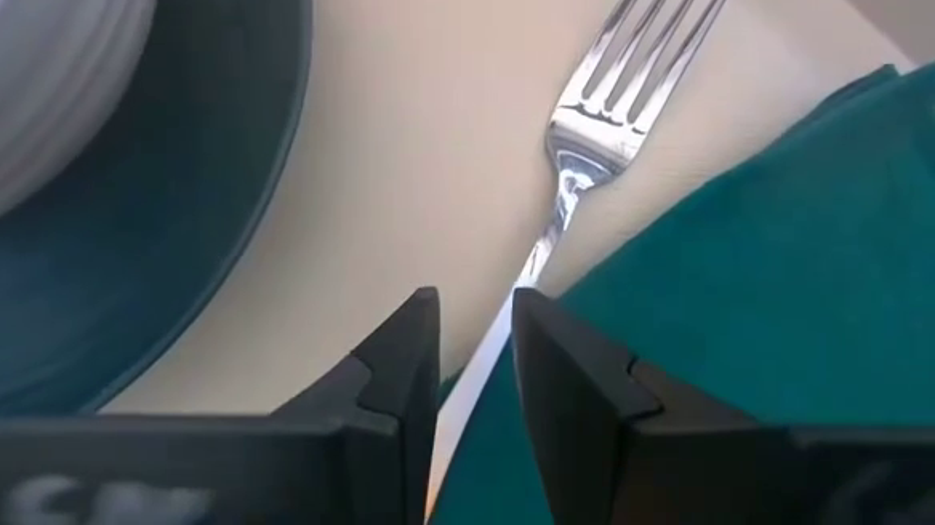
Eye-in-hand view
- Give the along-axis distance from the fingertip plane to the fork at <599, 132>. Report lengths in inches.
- 1.9 in
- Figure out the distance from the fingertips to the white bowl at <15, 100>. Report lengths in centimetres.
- 8.6 cm
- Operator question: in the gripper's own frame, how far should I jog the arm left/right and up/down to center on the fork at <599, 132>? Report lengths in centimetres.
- right: 3.9 cm and up: 3.2 cm
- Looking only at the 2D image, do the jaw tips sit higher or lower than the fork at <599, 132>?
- lower
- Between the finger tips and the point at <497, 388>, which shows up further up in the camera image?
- the finger tips
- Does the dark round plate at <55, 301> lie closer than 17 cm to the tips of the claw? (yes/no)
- yes
